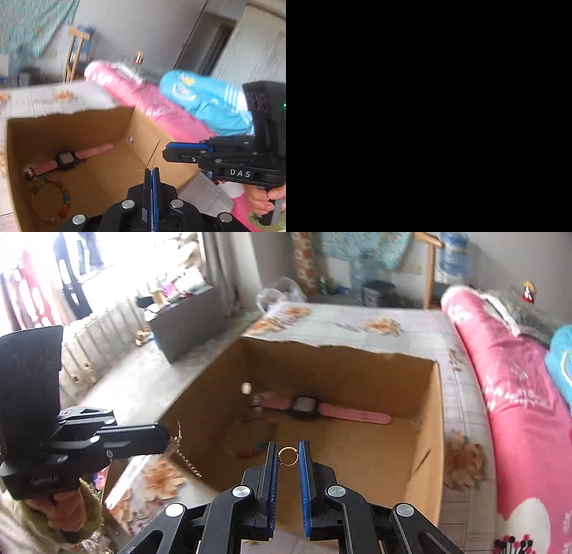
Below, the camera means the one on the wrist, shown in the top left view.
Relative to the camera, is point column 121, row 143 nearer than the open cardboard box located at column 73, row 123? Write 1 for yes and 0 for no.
0
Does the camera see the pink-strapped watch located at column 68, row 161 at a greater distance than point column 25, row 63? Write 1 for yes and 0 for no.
0
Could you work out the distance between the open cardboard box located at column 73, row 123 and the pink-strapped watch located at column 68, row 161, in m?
My estimate is 0.079 metres.
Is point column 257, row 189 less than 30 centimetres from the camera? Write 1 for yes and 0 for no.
1
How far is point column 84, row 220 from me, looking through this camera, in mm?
Maybe 59 millimetres.
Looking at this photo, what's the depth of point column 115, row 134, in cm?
Roughly 40.1 centimetres.
